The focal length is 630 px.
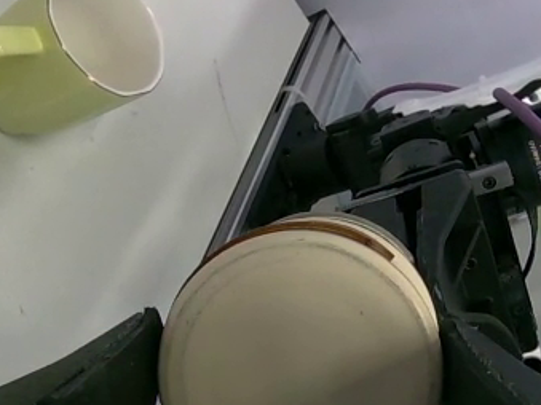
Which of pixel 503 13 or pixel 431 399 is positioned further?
pixel 503 13

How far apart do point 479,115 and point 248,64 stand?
355mm

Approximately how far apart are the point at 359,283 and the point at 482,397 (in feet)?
0.12

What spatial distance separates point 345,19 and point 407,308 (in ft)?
2.59

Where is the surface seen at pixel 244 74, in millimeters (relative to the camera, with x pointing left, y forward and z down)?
(26, 682, -135)

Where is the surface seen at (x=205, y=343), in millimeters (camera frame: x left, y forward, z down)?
(14, 137, 31)

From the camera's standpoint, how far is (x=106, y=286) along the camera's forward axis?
0.47 meters

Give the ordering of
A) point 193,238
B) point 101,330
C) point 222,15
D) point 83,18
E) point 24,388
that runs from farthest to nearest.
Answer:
point 222,15 → point 193,238 → point 101,330 → point 83,18 → point 24,388

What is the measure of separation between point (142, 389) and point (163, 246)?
402 mm

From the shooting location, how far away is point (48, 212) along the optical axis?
44.8 centimetres

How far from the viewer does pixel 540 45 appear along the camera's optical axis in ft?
2.67

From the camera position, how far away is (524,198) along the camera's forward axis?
330mm

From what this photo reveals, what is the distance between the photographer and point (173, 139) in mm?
569

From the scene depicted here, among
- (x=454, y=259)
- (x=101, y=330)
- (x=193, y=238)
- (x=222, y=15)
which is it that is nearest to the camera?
(x=454, y=259)

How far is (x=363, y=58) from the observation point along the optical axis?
0.90 meters

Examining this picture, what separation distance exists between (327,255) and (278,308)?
0.052 ft

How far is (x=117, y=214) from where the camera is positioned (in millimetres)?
495

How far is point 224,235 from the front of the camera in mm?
587

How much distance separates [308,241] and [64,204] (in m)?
0.36

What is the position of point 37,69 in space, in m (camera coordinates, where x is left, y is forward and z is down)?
(0.130, 0.369, -0.074)

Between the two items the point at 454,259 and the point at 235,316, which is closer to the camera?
the point at 235,316

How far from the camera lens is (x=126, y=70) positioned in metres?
0.41
